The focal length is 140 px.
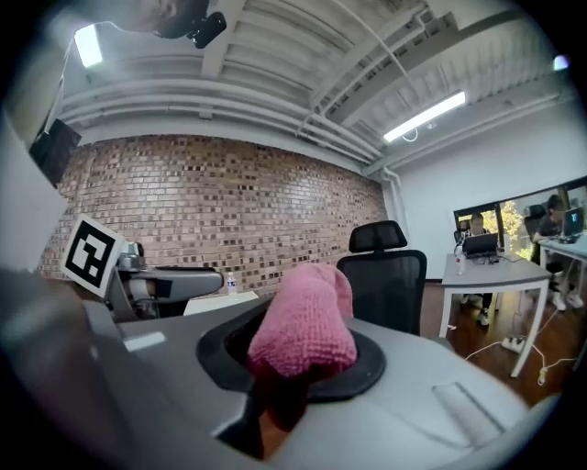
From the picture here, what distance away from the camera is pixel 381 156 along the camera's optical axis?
219.3 cm

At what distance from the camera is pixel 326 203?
1871mm

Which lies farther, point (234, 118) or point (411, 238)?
point (411, 238)

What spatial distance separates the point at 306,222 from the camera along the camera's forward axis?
5.373 feet

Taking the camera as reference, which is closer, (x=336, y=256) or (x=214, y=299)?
(x=214, y=299)

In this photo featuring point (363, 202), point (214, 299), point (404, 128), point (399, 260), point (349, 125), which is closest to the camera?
point (399, 260)

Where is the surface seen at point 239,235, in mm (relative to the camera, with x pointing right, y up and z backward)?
(-507, -41, -1230)

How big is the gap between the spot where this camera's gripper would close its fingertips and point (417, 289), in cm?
77.2

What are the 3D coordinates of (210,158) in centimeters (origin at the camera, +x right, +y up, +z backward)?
(-83.6, 72.2, -116.3)

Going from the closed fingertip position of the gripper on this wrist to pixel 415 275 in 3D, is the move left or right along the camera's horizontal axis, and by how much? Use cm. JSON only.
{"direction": "right", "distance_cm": 61.4}

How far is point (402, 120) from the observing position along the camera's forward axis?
1657 mm

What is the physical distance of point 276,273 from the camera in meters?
1.354

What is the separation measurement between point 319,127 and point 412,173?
2.240 m

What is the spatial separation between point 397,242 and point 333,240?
113.7 centimetres

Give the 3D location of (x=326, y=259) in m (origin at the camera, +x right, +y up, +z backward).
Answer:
(0.396, -0.357, -1.708)

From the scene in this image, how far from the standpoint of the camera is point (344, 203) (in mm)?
2074

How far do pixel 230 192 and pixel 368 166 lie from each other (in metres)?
2.594

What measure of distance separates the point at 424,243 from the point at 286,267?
283.7cm

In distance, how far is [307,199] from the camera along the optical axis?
1.701 m

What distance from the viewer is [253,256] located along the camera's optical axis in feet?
4.154

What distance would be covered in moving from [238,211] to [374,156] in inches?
102.48

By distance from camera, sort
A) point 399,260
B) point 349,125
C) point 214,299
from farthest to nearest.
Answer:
point 349,125, point 214,299, point 399,260

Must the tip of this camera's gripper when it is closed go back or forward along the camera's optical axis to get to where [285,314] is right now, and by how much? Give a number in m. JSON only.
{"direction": "back", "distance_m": 0.042}

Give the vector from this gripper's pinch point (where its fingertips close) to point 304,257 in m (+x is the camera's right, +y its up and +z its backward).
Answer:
(0.113, -0.246, -1.441)

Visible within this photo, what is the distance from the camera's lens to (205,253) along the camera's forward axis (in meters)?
1.054

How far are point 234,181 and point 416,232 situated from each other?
10.947 ft
